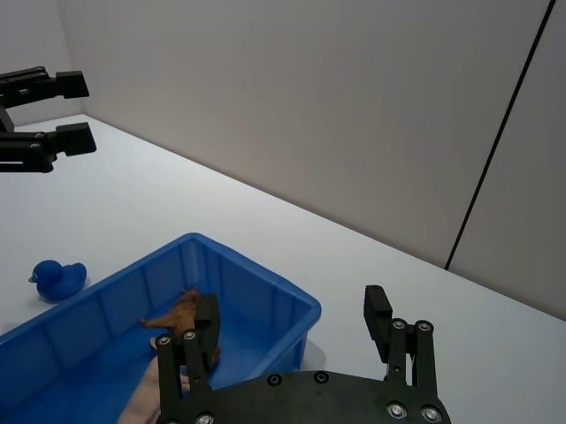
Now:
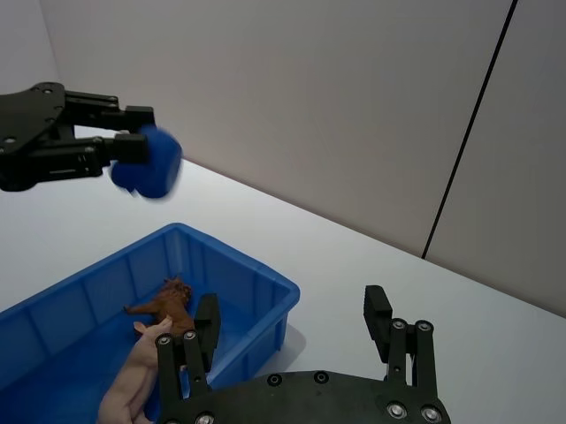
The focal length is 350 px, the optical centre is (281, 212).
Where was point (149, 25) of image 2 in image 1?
[165, 31]
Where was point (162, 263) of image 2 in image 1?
[178, 275]
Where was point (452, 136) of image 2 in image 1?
[480, 144]
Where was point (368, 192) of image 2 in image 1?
[389, 200]
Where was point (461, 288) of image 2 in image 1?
[488, 302]
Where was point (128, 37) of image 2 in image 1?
[145, 43]
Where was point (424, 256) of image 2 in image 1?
[447, 267]
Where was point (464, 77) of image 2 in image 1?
[494, 82]
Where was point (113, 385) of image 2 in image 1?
[129, 405]
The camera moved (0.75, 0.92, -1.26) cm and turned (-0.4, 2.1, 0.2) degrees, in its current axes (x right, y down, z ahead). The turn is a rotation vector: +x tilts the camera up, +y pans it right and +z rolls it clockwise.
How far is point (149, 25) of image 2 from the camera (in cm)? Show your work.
In image 1: (165, 31)
Lens distortion: small
Without the rotation = (165, 31) rotated by (0.4, -2.1, -0.2) degrees = (149, 26)
Parallax in y = 26 − 25 = 1 px, too small to triangulate
Depth by eye ≈ 62.8 cm
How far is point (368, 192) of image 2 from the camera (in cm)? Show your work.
In image 1: (389, 200)
Lens distortion: small
Without the rotation = (389, 200) rotated by (0.4, -2.1, -0.2) degrees = (375, 197)
Parallax in x = 375 − 368 = 7 px, too small to triangulate
Depth by eye ≈ 50.9 cm
